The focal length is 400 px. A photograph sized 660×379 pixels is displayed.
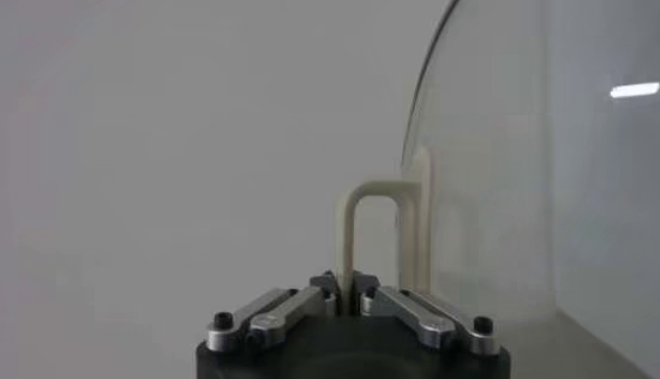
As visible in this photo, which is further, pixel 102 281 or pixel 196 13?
pixel 102 281

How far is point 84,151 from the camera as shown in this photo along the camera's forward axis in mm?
623

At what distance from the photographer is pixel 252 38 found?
584 mm

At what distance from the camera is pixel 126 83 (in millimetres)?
607

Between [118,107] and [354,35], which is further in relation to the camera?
[118,107]

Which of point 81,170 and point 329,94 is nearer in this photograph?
point 329,94

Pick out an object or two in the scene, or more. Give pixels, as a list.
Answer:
- glass [540, 139]
- handle [369, 191]

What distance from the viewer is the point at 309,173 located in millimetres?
593

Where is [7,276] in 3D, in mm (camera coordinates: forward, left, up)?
(651, 538, -145)

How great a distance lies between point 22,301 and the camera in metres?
0.66

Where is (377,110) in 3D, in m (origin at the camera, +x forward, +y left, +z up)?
(0.572, -0.069, 0.114)

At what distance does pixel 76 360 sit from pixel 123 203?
11.25 inches

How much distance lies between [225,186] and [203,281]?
15.7 cm

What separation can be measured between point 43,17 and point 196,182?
0.35 meters

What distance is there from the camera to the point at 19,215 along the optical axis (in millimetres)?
638

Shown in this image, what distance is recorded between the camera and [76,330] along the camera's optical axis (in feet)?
2.16

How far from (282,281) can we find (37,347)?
1.454 ft

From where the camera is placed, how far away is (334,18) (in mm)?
567
